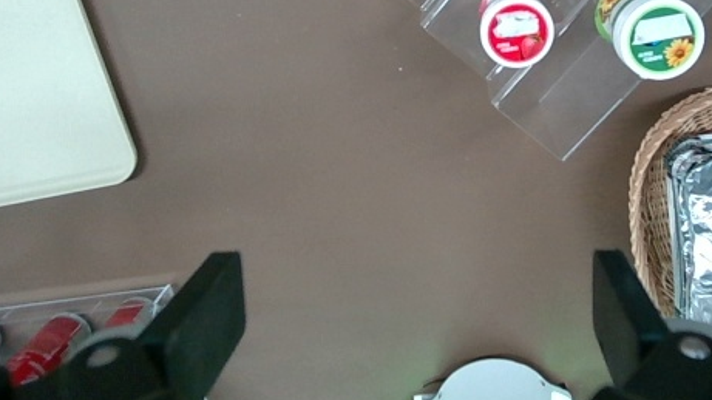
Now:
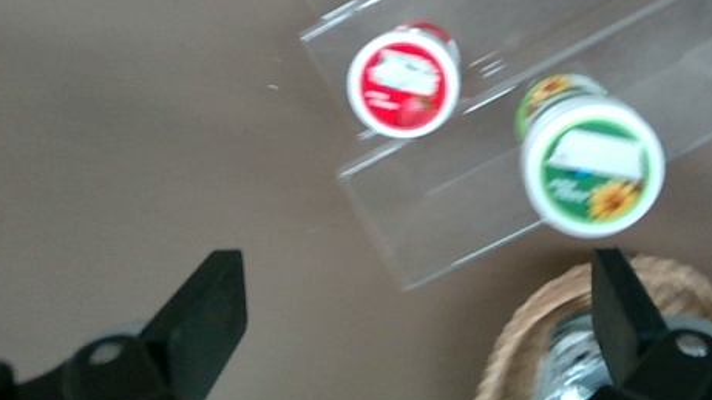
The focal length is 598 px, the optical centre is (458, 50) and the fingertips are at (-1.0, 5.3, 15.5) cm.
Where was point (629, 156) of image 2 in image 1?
[680, 23]
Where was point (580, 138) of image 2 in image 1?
[647, 23]
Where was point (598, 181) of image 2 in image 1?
[666, 45]
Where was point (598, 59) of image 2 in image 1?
out of view
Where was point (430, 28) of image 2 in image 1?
out of view
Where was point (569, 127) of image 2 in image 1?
[637, 19]
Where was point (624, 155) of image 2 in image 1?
[677, 23]
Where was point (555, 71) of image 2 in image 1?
out of view
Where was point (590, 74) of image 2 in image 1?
out of view
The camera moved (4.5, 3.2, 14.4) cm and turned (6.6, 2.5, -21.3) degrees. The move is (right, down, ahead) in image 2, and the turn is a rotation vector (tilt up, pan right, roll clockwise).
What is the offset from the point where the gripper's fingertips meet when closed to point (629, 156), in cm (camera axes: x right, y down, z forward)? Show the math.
Same point in image 1: (680, 23)
Lens distortion: small, but the point shifts too little to triangulate reliably
Depth ≈ 23.5 cm
Right of the camera = (x − centre x) × depth / focal length = (629 − 458) × 23.5 / 598 = 6.7 cm
Down from the camera = (y − centre y) × depth / focal length = (156 − 50) × 23.5 / 598 = 4.2 cm
From the fingertips = (right, down, depth) − fingertips = (6.7, 4.2, 23.5) − (-1.0, 5.3, 15.5) = (7.7, -1.1, 8.0) cm
Between the fingers? no
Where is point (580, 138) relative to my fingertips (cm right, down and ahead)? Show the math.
Same point in image 1: (647, 23)
Lens distortion: small
Corrected for the turn = (647, 23) rotated by (-6.6, -2.5, 21.3) degrees = (605, 156)
Shift in x = 605 − 580 = 25 px
Pixels from centre = 605 − 458 = 147 px
Depth = (focal length × move right − pixels from centre × move ahead) / shift = (598 × 4.5 − 147 × 14.4) / 25 = (2691 − 2116.8) / 25 = 574.2 / 25 = 23.0 cm
Right of the camera = (x − centre x) × depth / focal length = (580 − 458) × 23.0 / 598 = 4.7 cm
Down from the camera = (y − centre y) × depth / focal length = (138 − 50) × 23.0 / 598 = 3.4 cm
From the fingertips = (right, down, depth) − fingertips = (4.7, 3.4, 23.0) − (-1.0, 5.3, 15.5) = (5.7, -1.9, 7.5) cm
Between the fingers? no
